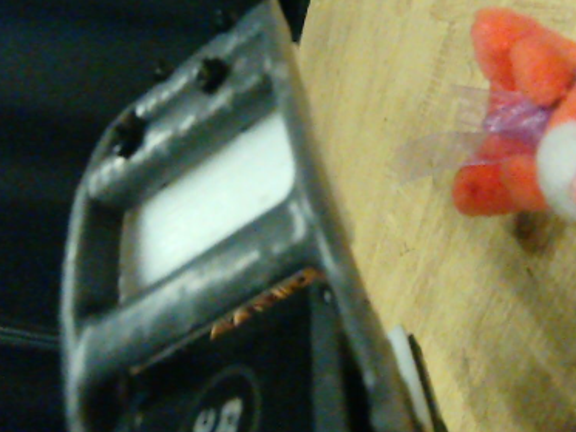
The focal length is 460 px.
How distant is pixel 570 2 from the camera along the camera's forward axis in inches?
5.14

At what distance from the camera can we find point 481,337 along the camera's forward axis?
159mm

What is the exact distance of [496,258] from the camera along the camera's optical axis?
15.2 centimetres

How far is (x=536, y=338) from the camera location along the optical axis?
13.4 cm

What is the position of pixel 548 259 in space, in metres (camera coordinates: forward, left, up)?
(0.130, -0.068, -0.012)

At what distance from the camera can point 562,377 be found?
0.125 meters

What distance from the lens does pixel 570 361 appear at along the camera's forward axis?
123 millimetres

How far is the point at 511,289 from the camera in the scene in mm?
145

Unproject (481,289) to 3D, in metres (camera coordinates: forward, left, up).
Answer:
(0.160, -0.060, -0.023)

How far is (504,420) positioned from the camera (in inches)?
5.74

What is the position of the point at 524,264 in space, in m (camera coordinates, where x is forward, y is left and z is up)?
(0.139, -0.065, -0.014)

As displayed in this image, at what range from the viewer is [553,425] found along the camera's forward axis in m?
0.128
